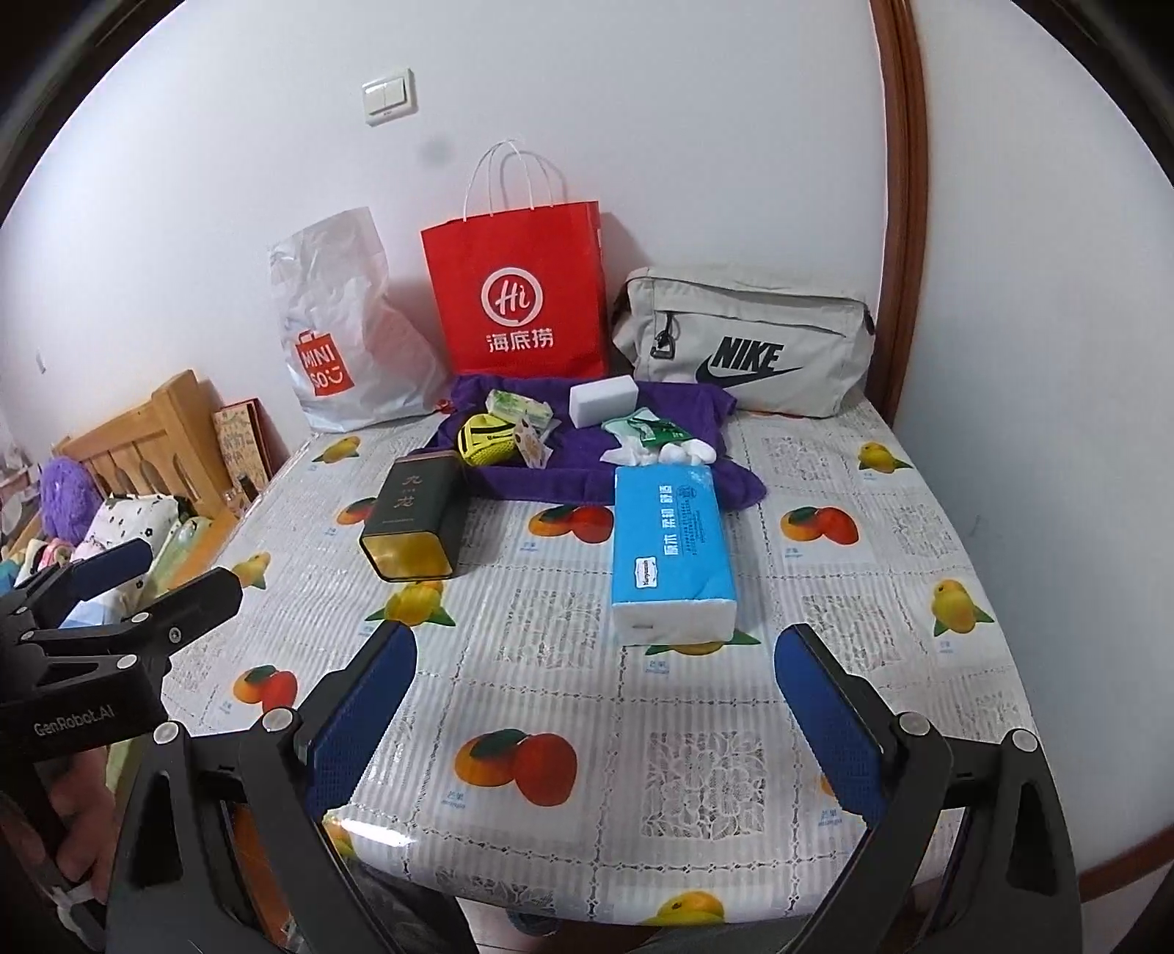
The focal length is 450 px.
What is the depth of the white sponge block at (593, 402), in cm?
55.3
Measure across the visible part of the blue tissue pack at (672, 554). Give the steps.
Actual span: about 8.5 cm
Opposite edges: (613, 554), (727, 554)
Span in pixels = 727 - 613 = 114 px
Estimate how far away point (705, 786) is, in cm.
24.0
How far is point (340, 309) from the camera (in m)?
0.493
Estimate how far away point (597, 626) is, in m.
0.352
